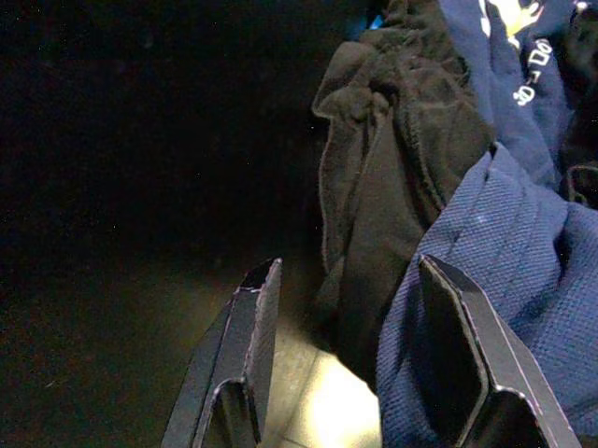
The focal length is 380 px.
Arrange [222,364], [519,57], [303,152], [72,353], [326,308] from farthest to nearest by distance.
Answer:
[519,57], [303,152], [326,308], [72,353], [222,364]

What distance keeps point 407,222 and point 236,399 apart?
0.088 metres

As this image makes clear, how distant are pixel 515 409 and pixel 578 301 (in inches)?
2.01

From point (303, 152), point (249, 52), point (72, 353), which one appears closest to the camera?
point (72, 353)

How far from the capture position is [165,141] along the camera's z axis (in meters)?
0.101

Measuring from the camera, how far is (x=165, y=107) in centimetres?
9.7

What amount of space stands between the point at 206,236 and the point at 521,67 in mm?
236

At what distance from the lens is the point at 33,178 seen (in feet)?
0.234

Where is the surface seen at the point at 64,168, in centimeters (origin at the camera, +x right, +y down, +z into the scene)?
(-4.7, -1.1, 7.6)

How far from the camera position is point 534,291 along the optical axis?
0.106 meters

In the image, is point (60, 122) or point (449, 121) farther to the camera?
point (449, 121)

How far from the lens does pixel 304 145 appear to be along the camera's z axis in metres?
0.193

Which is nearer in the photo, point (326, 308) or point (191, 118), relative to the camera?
point (191, 118)

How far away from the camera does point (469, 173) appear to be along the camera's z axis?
0.131 m

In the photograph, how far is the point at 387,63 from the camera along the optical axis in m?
0.188

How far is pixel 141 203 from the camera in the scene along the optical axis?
0.101 meters

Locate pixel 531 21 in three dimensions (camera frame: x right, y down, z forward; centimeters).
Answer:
(14.8, -13.0, 24.3)

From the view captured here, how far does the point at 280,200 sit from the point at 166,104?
95 millimetres

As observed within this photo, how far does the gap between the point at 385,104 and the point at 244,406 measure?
0.138 m

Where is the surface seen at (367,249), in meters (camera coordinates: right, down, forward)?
(0.024, 0.009, 0.140)

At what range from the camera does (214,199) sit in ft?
0.438

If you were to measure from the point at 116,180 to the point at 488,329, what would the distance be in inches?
3.47

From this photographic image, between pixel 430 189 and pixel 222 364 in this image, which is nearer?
pixel 222 364
